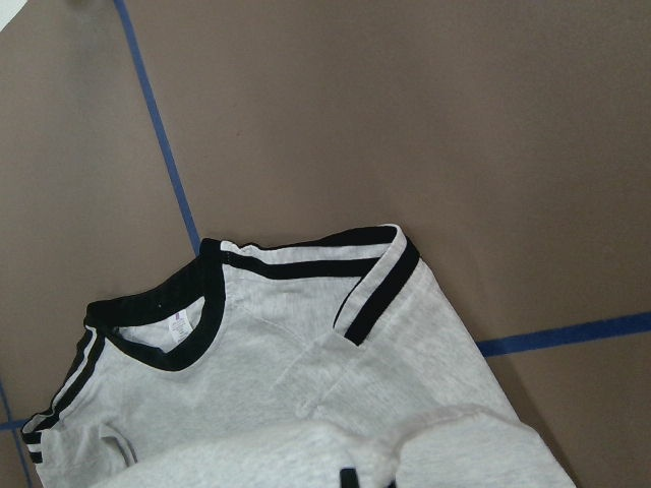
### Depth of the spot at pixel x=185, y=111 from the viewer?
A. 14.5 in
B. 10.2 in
A. 14.5 in

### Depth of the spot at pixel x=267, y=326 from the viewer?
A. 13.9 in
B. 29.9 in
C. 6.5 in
A. 13.9 in

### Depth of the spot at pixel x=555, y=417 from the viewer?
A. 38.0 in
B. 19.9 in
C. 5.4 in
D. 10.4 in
D. 10.4 in

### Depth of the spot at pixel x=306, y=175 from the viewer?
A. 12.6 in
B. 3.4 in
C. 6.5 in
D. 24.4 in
A. 12.6 in

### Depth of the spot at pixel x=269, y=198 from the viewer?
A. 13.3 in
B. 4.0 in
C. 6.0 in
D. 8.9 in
A. 13.3 in

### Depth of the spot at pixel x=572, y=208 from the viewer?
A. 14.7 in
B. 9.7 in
B. 9.7 in

